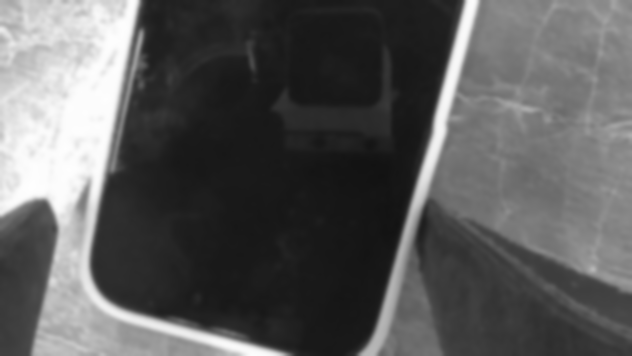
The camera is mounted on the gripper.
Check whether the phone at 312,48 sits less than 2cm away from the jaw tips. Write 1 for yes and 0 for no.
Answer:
0
